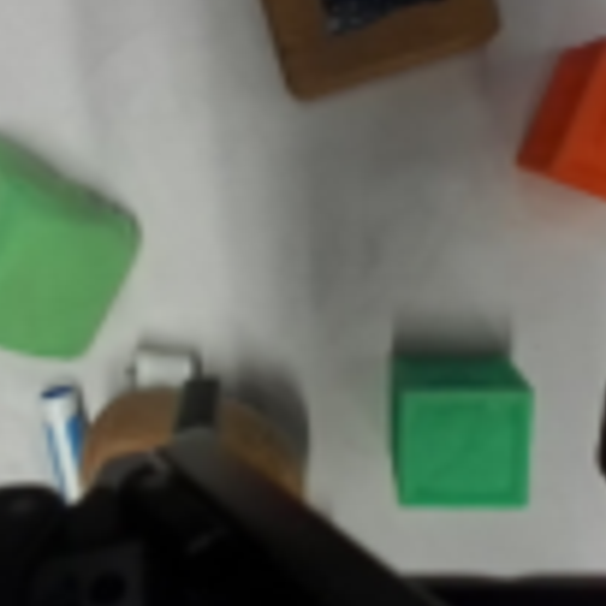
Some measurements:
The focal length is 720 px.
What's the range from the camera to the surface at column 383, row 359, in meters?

~0.356 m

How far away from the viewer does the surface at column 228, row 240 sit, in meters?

~0.345 m

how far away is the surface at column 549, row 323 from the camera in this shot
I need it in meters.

~0.351 m

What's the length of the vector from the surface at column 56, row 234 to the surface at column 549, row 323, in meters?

~0.233 m

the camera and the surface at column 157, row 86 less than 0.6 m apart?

yep

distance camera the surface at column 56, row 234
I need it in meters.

~0.308 m

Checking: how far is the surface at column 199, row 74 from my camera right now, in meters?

~0.330 m

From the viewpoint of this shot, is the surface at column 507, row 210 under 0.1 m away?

nope

